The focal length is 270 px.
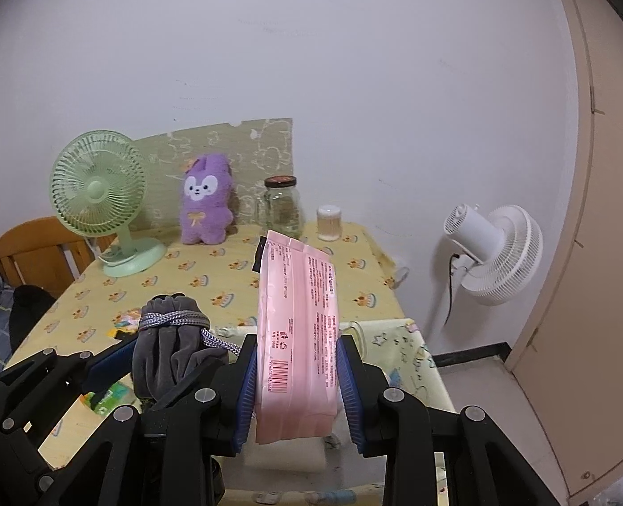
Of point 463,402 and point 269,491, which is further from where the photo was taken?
point 463,402

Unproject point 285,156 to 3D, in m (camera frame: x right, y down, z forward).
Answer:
(-0.063, -0.242, 0.657)

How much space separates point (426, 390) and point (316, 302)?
137 millimetres

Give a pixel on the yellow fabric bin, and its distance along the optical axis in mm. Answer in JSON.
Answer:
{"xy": [412, 350], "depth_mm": 222}

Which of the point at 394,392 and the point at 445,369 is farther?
the point at 445,369

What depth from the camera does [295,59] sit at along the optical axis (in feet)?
1.782

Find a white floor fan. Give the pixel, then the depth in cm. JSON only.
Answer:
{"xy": [496, 252], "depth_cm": 58.0}

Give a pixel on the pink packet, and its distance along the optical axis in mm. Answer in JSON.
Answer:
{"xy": [296, 323], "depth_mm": 111}

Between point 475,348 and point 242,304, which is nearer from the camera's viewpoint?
point 242,304

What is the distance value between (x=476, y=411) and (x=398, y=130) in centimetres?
70.3

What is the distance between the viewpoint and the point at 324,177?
688 mm

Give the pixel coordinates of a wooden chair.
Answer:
(34,252)

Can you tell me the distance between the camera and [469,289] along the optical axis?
2.096 ft

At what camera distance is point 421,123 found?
0.627 m

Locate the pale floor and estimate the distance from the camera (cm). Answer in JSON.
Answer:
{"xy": [479, 381], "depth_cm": 101.7}

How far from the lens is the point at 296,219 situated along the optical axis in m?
0.617

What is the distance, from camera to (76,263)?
2.302 ft

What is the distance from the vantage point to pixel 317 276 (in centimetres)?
13.1

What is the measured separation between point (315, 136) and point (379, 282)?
39.4cm

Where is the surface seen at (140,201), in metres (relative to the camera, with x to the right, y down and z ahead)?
(-0.341, -0.110, 0.470)

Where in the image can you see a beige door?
(603, 279)

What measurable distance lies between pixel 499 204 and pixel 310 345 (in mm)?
902

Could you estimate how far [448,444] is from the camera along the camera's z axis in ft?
0.197
